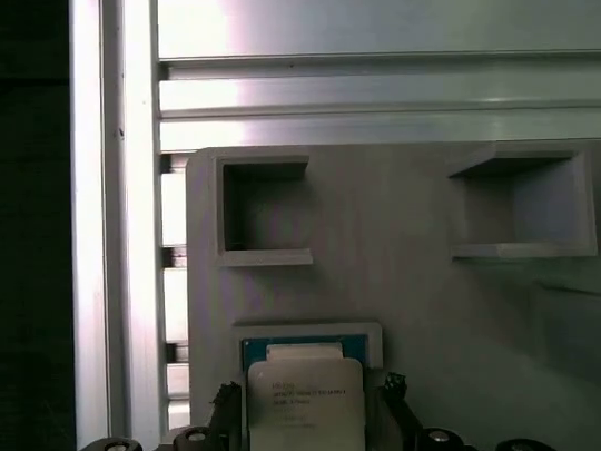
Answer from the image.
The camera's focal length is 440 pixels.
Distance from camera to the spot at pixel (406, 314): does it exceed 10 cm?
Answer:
yes
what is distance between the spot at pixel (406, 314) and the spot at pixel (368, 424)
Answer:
about 4.5 cm
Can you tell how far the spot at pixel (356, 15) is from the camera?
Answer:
about 19.3 cm
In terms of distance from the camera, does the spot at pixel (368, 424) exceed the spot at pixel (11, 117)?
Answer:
no
